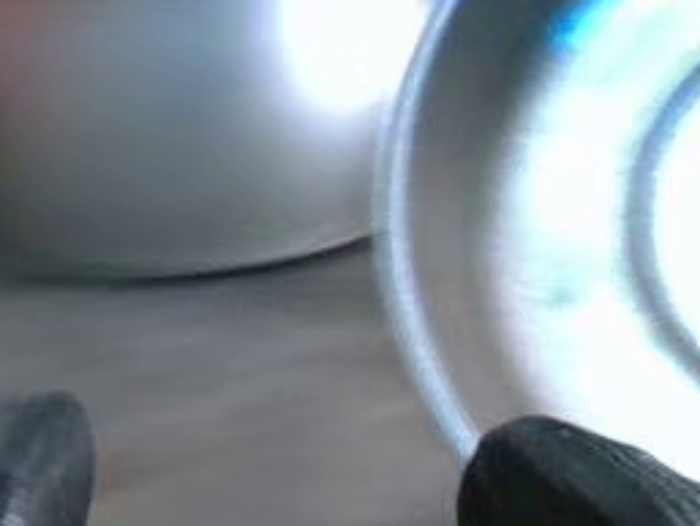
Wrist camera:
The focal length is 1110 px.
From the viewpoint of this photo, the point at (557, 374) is 19.4 cm away.
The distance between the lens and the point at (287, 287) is 38.1 cm.
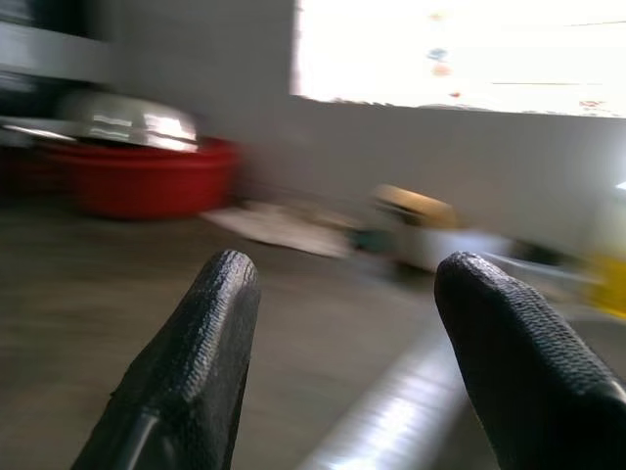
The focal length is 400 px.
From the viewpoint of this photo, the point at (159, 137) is 61.7 cm away.
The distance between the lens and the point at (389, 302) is 39.4 cm.
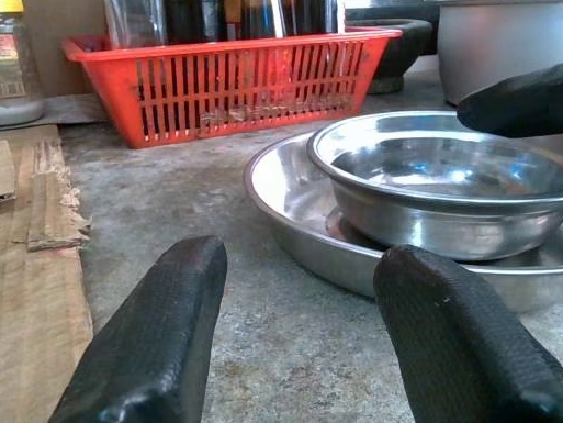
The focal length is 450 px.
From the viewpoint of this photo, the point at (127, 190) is 31.1 cm away.
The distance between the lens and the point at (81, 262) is 22.4 cm.
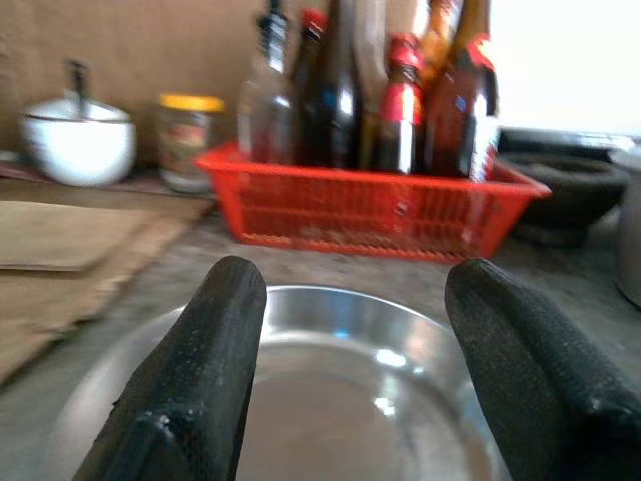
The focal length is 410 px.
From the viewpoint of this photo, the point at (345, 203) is 37.6 cm away.
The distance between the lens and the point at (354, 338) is 25.1 cm.
